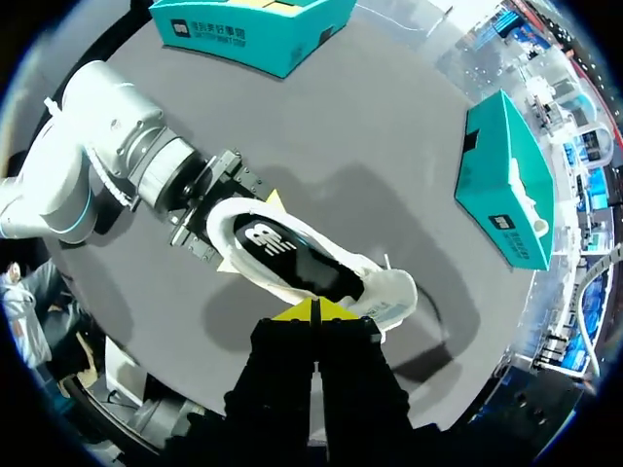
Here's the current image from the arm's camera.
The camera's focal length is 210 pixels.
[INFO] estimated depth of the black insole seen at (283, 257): 0.248 meters.
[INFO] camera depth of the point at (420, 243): 0.329 meters.
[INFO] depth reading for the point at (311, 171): 0.301 meters.
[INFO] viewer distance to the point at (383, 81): 0.338 meters.
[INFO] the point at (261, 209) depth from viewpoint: 0.195 meters.
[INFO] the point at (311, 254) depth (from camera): 0.250 meters.
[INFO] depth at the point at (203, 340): 0.254 meters.
